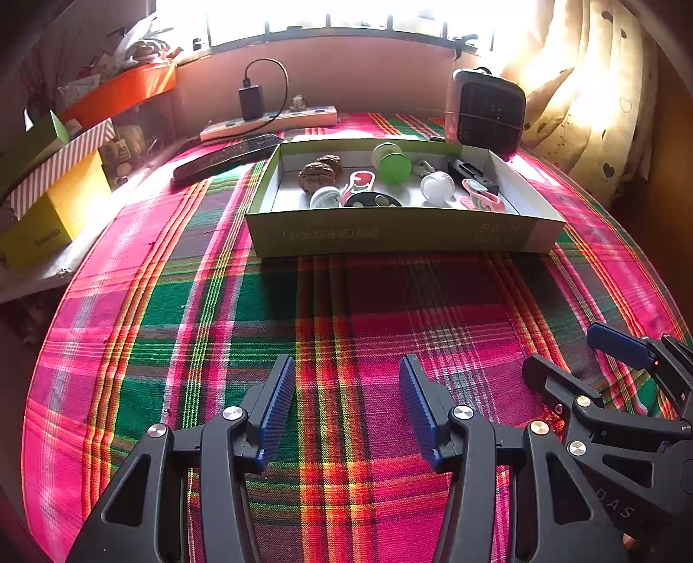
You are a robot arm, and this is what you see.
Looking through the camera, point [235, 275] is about 0.168 meters away.
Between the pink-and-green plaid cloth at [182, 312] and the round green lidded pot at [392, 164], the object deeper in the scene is the round green lidded pot.
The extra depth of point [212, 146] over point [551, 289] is 0.216 meters.
